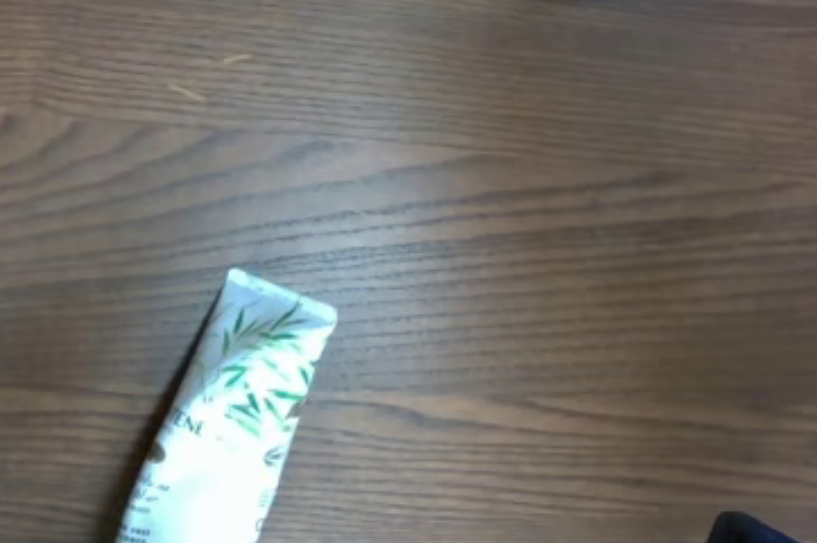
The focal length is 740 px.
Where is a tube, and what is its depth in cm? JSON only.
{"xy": [202, 496], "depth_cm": 29.2}
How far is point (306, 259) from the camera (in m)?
0.35
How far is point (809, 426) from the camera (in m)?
0.39
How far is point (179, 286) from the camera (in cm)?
33.7
